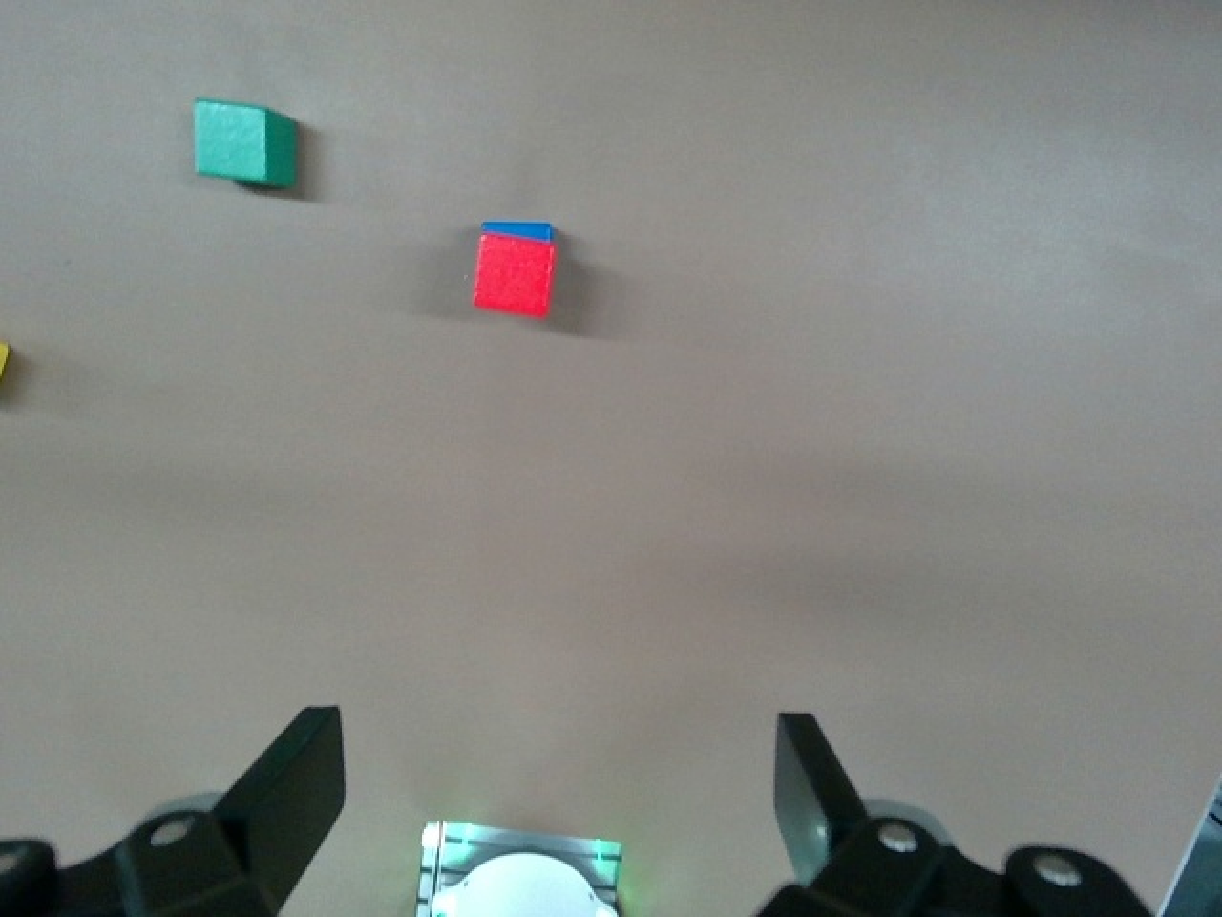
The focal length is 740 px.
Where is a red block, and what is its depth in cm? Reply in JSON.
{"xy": [516, 274], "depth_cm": 51.0}
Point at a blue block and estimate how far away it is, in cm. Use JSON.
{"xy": [516, 232], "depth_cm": 52.3}
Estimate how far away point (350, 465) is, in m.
0.623
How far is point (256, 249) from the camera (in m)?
0.573
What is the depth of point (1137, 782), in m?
0.733
